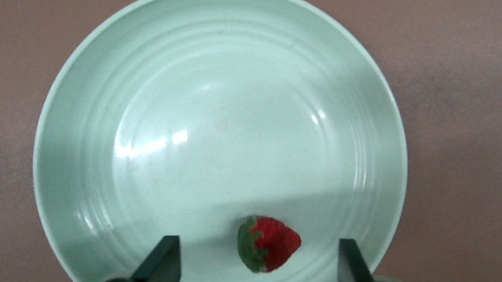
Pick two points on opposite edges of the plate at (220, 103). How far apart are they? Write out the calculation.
Actual size ~ 19.7 cm
Opposite edges: (34, 160), (406, 160)
Size in the image = 406 - 34 = 372 px
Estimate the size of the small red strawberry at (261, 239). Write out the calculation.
Actual size ~ 3.1 cm
Opposite edges: (244, 222), (284, 262)
Size in the image = sqrt((284 - 244)**2 + (262 - 222)**2) = 57 px
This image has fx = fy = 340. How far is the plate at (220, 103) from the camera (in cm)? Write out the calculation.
Depth = focal length * actual size / size in the image = 340 * 19.7 / 372 = 18.0 cm
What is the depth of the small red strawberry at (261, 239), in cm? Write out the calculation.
Depth = focal length * actual size / size in the image = 340 * 3.1 / 57 = 18.5 cm
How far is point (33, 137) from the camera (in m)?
0.20
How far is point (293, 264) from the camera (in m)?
0.20
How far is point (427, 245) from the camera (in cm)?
21.6
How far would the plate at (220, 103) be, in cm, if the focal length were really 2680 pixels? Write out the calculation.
Depth = focal length * actual size / size in the image = 2680 * 19.7 / 372 = 141.9 cm
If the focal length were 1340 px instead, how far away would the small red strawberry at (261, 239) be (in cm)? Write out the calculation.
Depth = focal length * actual size / size in the image = 1340 * 3.1 / 57 = 72.9 cm
